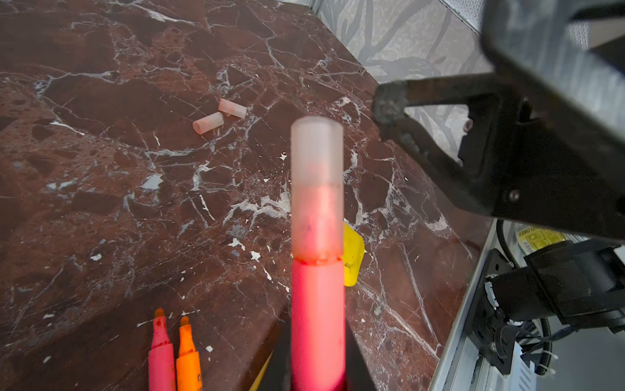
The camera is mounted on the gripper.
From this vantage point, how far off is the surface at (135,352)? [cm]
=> 17.8cm
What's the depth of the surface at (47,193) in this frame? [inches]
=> 8.1in
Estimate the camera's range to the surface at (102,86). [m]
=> 0.277m
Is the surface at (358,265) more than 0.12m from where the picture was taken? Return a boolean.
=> true
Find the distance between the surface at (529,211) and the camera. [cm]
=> 10.1cm
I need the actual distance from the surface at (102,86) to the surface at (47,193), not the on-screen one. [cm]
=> 13.5cm
